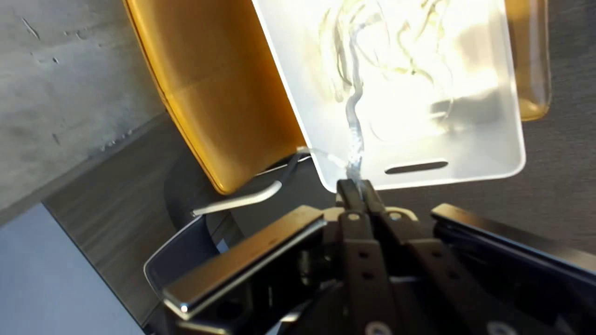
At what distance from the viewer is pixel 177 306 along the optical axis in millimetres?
83

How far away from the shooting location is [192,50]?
0.486 m

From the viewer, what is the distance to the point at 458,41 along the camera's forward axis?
0.545m

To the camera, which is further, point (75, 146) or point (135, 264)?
point (135, 264)

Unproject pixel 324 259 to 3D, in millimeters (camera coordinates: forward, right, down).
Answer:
(119, 9, 32)

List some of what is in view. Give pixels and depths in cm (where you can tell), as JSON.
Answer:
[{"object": "rope", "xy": [354, 118]}, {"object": "box", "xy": [484, 156], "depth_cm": 47.3}]

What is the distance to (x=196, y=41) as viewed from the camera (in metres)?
0.490

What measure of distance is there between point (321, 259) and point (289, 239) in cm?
1.6

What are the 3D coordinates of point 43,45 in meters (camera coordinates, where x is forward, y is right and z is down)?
(0.431, -0.320, -0.154)

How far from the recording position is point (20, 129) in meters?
0.400

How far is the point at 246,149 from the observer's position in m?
0.566

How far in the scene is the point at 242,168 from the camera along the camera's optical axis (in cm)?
56.0

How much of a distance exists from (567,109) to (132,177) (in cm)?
153.1

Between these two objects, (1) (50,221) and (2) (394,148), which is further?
(1) (50,221)

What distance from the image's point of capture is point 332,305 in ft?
0.273

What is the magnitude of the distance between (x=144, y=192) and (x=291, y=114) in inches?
32.41

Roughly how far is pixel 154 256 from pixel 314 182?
1.840 ft

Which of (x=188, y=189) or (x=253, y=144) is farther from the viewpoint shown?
(x=188, y=189)
